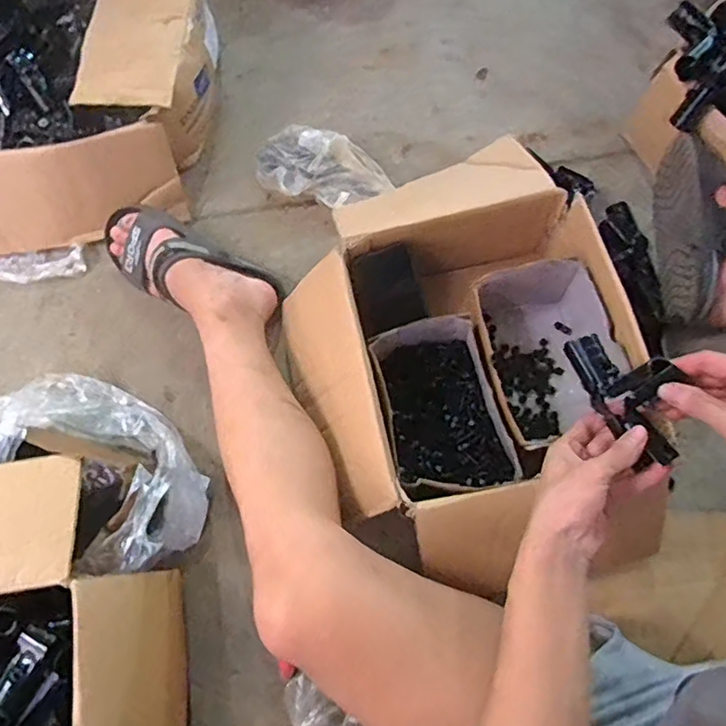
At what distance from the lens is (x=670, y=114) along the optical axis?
0.744 meters

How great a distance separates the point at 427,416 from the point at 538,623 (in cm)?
29.9

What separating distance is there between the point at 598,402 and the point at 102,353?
63.4cm

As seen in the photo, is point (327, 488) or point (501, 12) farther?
point (501, 12)

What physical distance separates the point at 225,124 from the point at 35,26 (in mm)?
284

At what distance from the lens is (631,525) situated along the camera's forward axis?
0.648m

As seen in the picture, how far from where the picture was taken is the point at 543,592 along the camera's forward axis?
0.451 m

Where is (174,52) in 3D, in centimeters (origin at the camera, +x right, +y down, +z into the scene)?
(-25.7, -42.3, 78.1)

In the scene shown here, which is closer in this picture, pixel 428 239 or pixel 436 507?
pixel 436 507

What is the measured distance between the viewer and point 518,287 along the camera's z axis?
0.771 metres

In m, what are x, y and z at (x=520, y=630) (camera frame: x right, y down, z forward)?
(0.122, 0.207, 0.443)

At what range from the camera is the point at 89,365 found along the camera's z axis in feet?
2.553

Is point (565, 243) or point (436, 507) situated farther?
point (565, 243)

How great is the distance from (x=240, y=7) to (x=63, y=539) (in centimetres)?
88.4

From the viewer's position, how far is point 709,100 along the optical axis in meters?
0.719

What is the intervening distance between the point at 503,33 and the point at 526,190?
42.8cm

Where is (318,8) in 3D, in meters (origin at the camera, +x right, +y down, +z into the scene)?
(-0.076, -0.609, 0.984)

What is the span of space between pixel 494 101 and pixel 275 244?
0.418 metres

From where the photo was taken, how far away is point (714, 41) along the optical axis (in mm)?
712

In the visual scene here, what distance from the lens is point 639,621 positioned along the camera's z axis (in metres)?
0.641

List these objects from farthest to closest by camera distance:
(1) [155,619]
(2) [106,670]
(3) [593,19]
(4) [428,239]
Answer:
(3) [593,19] → (4) [428,239] → (1) [155,619] → (2) [106,670]

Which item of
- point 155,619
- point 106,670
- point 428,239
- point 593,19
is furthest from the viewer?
point 593,19

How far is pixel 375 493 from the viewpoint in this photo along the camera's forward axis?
0.599 m
